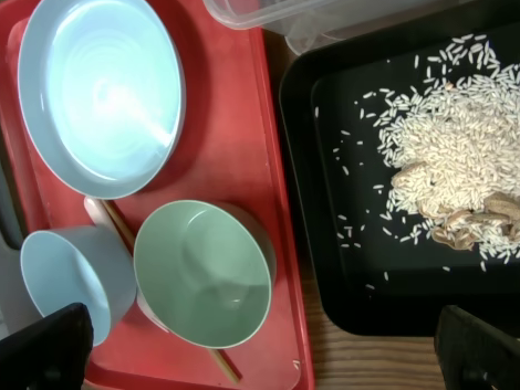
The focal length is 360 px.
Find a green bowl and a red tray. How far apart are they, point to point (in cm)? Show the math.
Green bowl: pixel (204, 251), depth ≈ 31.7 cm
Red tray: pixel (224, 167), depth ≈ 29.6 cm
Difference in the image plane ≈ 7.5 cm
Depth difference = 31.7 - 29.6 = 2.1 cm
Total distance = sqrt(difference in the image plane^2 + depth difference^2) = sqrt(7.5^2 + 2.1^2) = 7.8 cm
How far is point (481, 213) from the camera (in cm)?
22.4
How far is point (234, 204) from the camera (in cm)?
30.0
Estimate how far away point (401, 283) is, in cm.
26.0
